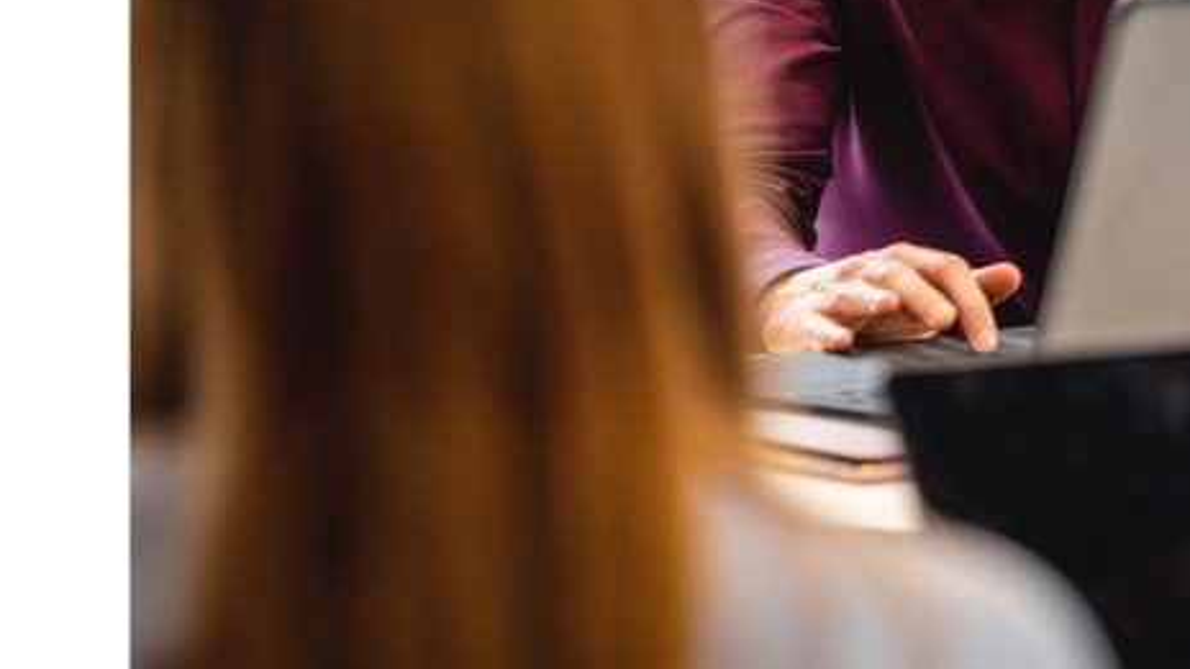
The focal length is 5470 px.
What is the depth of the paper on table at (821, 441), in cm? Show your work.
Edge pixels: (753, 435), (906, 461)
Physical size ~ 6.1 cm
Size in the image = sqrt((906 - 753)**2 + (461 - 435)**2) = 155 px
Depth = focal length * physical size / size in the image = 5470 * 6.1 / 155 = 215.3 cm
